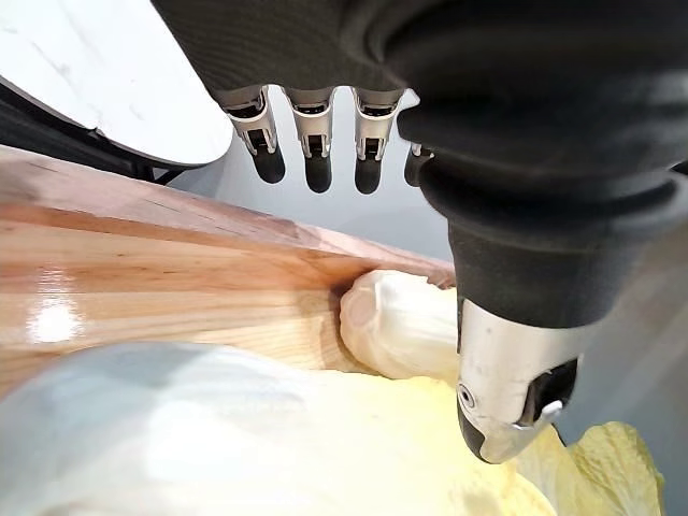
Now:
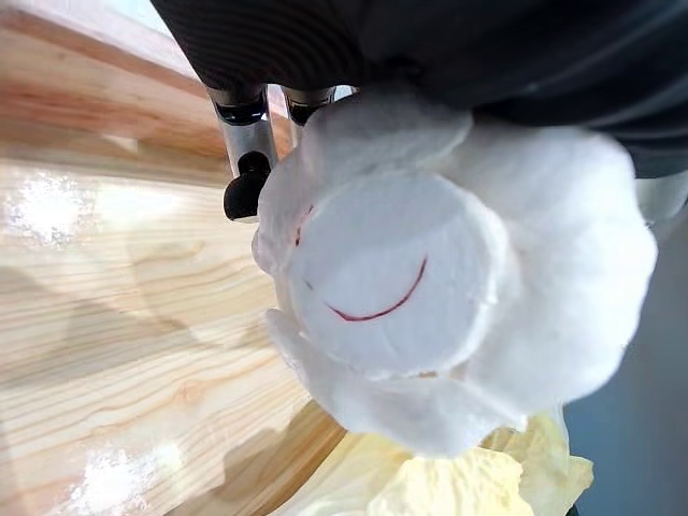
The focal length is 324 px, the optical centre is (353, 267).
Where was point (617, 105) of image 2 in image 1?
on the gripper
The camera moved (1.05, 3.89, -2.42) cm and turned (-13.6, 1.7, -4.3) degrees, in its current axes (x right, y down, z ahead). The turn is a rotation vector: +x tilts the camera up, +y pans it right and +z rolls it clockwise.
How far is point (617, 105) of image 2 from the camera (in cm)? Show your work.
Same point in image 1: it moves with the camera, so can't triangulate
Estimated depth ≈ 4.5 cm
